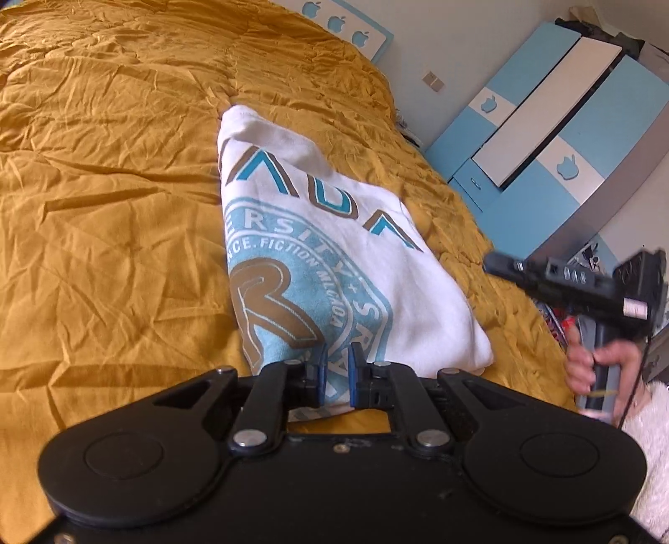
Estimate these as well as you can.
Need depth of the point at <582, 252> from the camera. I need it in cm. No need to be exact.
149 cm

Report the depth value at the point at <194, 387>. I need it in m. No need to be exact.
0.08 m

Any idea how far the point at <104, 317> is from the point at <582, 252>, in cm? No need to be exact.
211 cm

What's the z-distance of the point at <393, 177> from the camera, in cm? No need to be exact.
56 cm

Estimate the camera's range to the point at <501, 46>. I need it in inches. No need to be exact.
62 in

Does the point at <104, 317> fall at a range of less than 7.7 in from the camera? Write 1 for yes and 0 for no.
1

